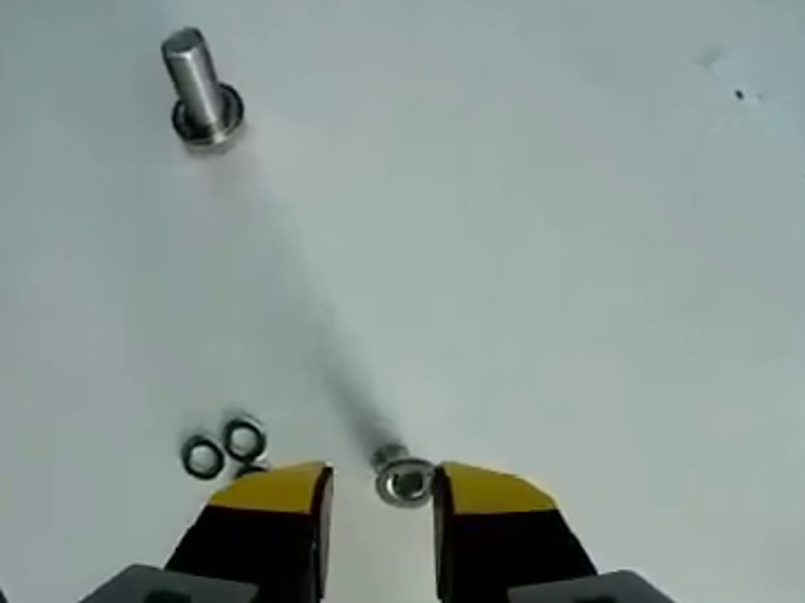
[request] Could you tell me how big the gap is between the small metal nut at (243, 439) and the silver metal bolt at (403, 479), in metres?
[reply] 0.045 metres.
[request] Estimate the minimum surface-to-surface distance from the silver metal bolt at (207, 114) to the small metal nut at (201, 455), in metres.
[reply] 0.133 metres.
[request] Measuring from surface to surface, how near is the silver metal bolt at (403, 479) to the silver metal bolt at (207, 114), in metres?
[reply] 0.158 metres.
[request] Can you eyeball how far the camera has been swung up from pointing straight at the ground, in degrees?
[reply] 15 degrees.
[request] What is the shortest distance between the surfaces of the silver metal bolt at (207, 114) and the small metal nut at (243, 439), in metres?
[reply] 0.127 metres.
